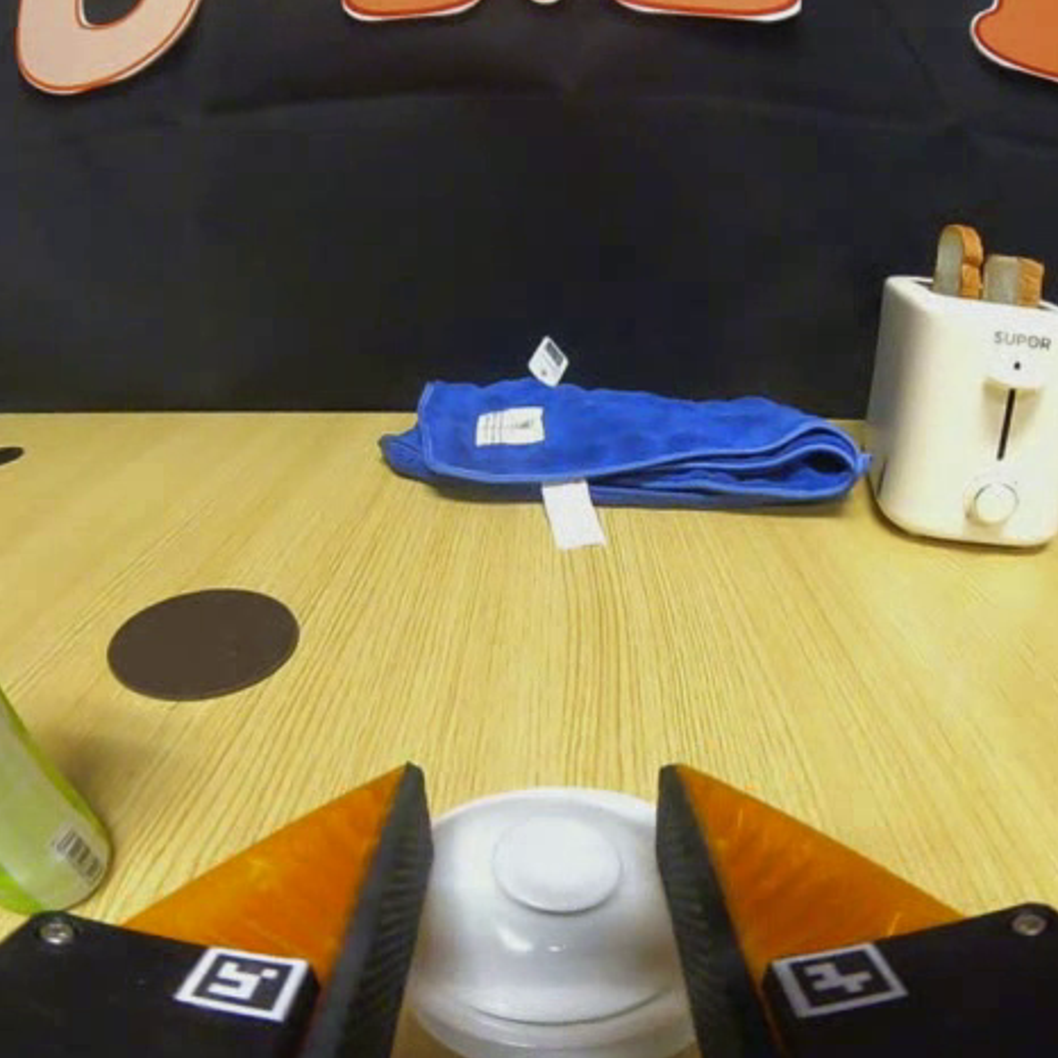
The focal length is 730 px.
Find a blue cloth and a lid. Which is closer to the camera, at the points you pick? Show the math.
Blue cloth: at (664, 452), depth ≈ 52.0 cm
Lid: at (541, 993), depth ≈ 10.4 cm
Compare the depths: 10.4 < 52.0
Closer: lid
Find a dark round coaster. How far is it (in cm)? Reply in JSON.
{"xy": [210, 641], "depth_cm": 31.2}
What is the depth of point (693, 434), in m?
0.543
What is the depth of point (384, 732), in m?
0.262
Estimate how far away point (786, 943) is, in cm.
7.1
